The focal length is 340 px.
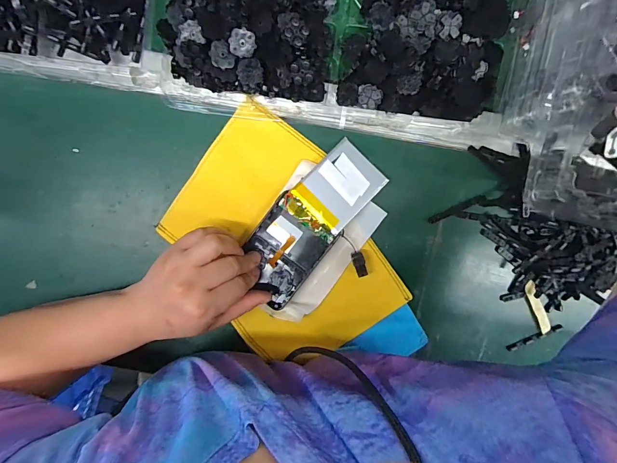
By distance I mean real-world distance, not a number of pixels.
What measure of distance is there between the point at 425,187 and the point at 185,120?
26.0cm

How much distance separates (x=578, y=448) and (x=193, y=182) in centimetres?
34.1

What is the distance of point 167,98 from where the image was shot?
341 mm

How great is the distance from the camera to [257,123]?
1.113ft

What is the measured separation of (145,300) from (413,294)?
266 millimetres

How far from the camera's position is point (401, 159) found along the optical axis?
0.350 metres

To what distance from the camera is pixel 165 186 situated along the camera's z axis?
14.35 inches

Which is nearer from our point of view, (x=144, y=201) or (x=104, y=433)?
(x=104, y=433)

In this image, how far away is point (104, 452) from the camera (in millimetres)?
222

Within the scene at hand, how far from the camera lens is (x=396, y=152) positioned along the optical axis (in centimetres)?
34.9

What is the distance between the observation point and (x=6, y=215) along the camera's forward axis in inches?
14.90

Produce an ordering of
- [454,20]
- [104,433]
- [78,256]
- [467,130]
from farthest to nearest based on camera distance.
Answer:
[78,256] > [467,130] > [454,20] > [104,433]

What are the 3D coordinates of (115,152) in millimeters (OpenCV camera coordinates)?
(-203, -83, 362)

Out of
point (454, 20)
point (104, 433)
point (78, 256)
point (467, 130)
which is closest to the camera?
point (104, 433)

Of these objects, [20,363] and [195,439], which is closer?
[195,439]

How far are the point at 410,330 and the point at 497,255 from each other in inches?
4.70

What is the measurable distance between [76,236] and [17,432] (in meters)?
0.201

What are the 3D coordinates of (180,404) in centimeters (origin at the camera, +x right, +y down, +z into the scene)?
(-10.1, 13.7, 27.1)

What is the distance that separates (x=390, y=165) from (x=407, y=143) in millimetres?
29

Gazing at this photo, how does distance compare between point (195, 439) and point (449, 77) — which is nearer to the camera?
point (195, 439)

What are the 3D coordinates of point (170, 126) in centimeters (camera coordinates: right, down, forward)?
(-14.5, -11.1, 36.2)

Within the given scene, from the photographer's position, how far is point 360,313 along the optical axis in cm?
36.3

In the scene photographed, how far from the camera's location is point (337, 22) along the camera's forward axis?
32.1 cm
